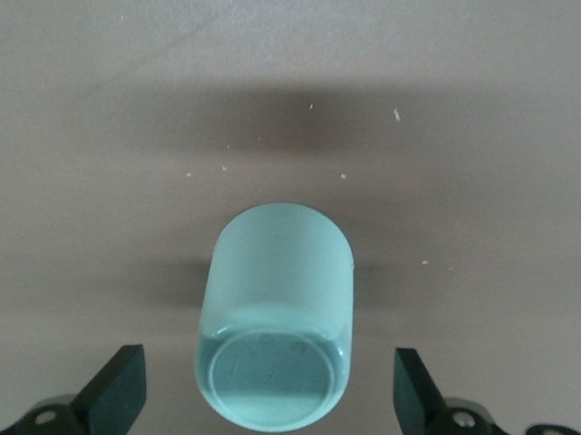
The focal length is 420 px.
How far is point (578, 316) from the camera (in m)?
0.234
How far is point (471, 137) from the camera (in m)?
0.201
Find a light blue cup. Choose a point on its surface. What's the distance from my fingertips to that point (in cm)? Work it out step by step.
Where the fingertips would meet: at (274, 358), depth ≈ 16.4 cm
Light blue cup: at (275, 322), depth ≈ 13.7 cm
Forward = object depth - fingertip depth = 13.7 - 16.4 = -2.7 cm
Right of the fingertips ≈ 0.2 cm
Down from the fingertips ≈ -2.1 cm
Total distance = √(forward² + right² + down²) = √((-2.7)² + 0.2² + (-2.1)²) = 3.4 cm
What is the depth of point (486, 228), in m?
0.217
